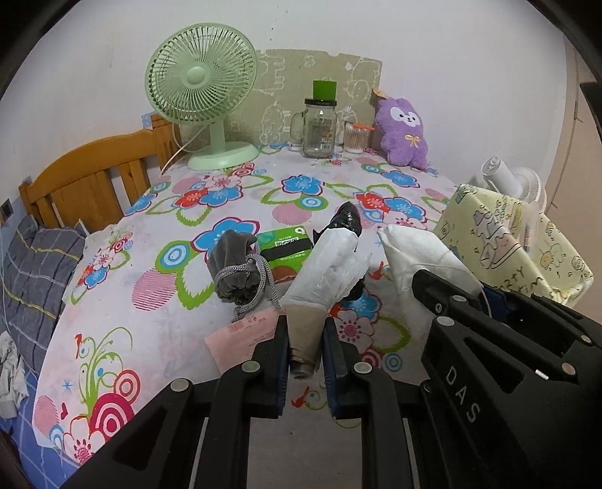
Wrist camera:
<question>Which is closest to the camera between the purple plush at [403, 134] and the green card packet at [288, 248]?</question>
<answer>the green card packet</answer>
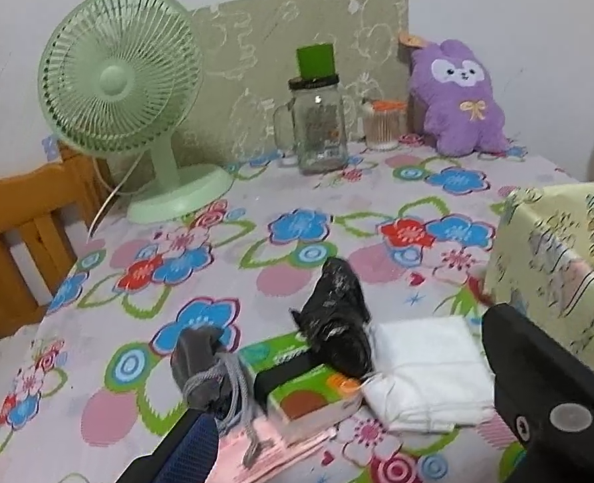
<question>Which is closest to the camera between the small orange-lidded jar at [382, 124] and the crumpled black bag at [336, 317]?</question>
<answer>the crumpled black bag</answer>
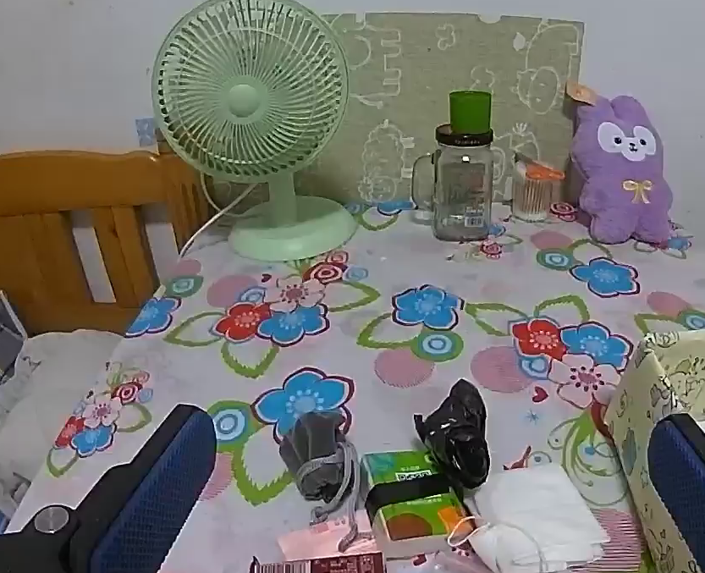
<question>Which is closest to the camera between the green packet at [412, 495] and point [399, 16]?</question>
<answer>the green packet at [412, 495]</answer>
